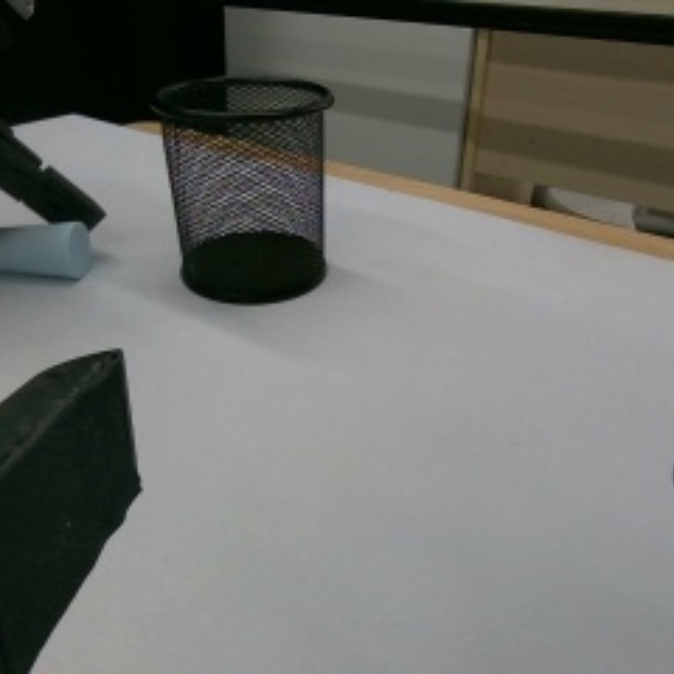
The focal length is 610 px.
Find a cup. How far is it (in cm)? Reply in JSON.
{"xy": [240, 122], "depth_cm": 27.0}
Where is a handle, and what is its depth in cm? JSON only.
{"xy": [35, 248], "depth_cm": 33.1}
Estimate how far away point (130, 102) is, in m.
1.549
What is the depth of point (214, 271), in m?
0.315
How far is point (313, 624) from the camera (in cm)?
16.9
